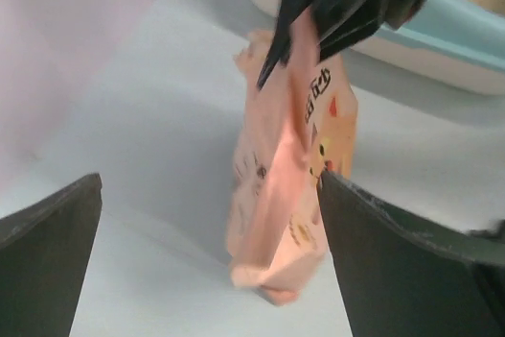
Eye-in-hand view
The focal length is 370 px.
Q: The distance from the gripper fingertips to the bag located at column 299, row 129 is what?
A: About 5.8 cm from the bag.
